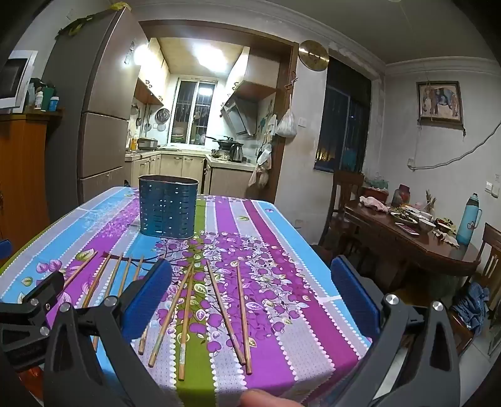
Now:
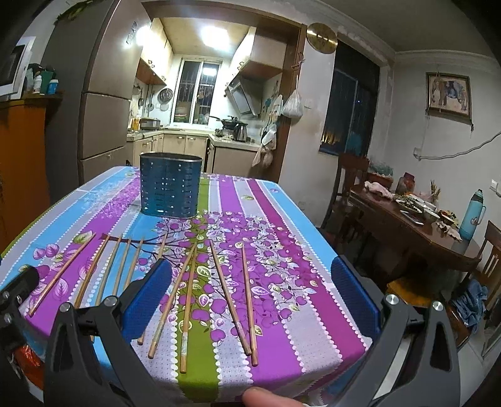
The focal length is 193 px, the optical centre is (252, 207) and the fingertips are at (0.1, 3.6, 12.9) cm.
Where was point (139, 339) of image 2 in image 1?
[139, 347]
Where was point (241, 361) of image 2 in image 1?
[235, 370]
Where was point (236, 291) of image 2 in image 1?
[231, 306]
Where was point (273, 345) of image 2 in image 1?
[267, 356]
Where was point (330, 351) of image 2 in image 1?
[322, 361]
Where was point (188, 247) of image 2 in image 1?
[186, 266]
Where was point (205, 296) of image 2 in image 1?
[202, 311]
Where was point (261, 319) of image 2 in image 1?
[255, 332]
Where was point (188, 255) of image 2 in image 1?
[186, 274]
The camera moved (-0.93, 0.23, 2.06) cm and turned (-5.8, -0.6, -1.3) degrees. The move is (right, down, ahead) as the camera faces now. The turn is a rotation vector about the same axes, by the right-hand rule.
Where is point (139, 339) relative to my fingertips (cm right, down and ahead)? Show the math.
Same point in image 1: (139, 347)
Lens distortion: too large to triangulate
Depth by eye ≈ 15.2 cm
Right of the camera ≈ -13.0 cm
Down from the camera ≈ 15.3 cm
From the fingertips = (right, down, depth) - fingertips = (-13.0, 15.3, 15.2) - (0.1, 3.6, 12.9) = (-13.1, 11.7, 2.3) cm
Between the fingers? no
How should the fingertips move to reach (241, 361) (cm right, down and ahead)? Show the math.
Same point in image 1: (235, 370)
Lens distortion: too large to triangulate
Depth by eye ≈ 16.6 cm
Right of the camera ≈ -1.3 cm
Down from the camera ≈ 17.6 cm
From the fingertips = (right, down, depth) - fingertips = (-1.3, 17.6, 16.6) - (0.1, 3.6, 12.9) = (-1.4, 14.0, 3.7) cm
Between the fingers? no
